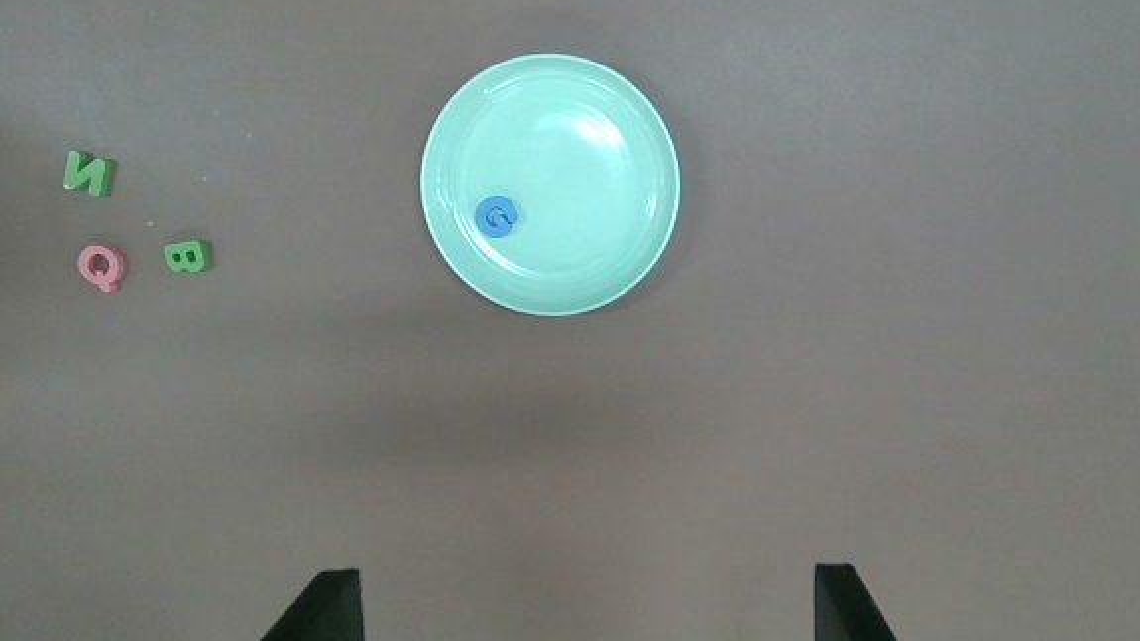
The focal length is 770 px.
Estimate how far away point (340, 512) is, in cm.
66.0
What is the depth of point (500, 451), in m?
0.648
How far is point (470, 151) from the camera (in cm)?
60.0
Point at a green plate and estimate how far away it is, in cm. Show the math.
Pixel: (548, 181)
Endpoints: (458, 92), (642, 276)
Size in pixels = sqrt((642 - 458)**2 + (276 - 92)**2) = 260 px
Real size ~ 19.7 cm
Depth = focal length * real size / size in pixels = 770 * 19.7 / 260 = 58.3 cm
